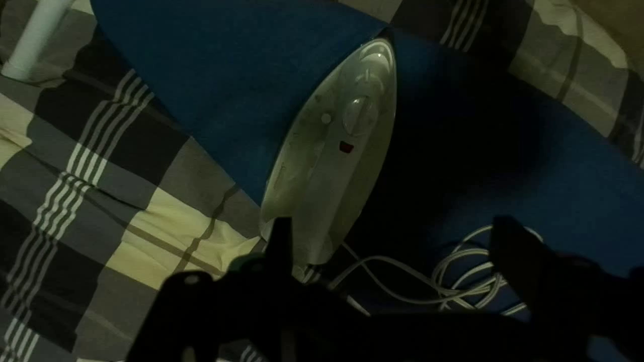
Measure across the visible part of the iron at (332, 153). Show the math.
Actual size ~ 11.6 cm
Opposite edges: (287, 131), (378, 176)
Size in pixels = sqrt((378 - 287)**2 + (176 - 131)**2) = 102 px
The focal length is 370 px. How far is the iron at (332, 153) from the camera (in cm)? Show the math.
Distance from the camera = focal length * actual size / size in pixels = 370 * 11.6 / 102 = 42.1 cm
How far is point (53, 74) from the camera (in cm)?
42.3
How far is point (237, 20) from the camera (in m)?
0.40
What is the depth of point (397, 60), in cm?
41.4
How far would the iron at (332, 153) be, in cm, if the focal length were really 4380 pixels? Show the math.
Distance from the camera = focal length * actual size / size in pixels = 4380 * 11.6 / 102 = 498.1 cm
